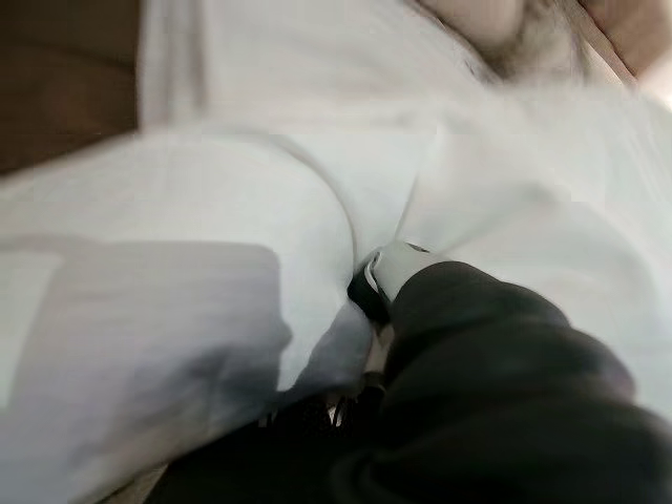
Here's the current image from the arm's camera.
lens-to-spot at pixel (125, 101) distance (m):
0.399
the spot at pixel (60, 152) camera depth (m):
0.338
